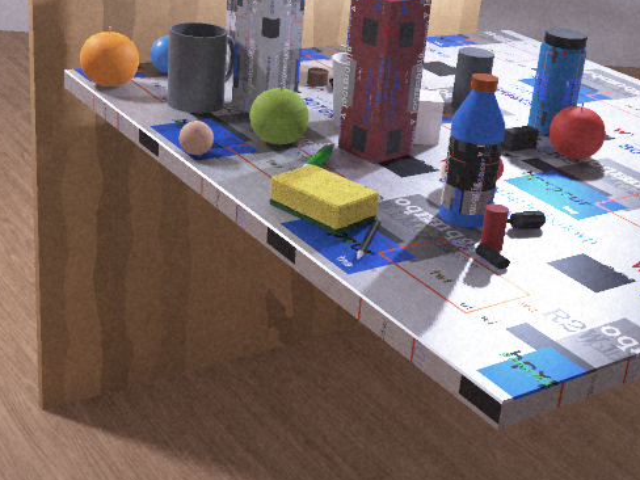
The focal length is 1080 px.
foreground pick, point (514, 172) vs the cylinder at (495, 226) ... the cylinder at (495, 226)
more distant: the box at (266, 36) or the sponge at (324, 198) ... the box
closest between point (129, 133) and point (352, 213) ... point (352, 213)
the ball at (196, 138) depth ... 1.34 meters
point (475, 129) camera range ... 1.19 meters
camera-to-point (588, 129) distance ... 1.43 meters
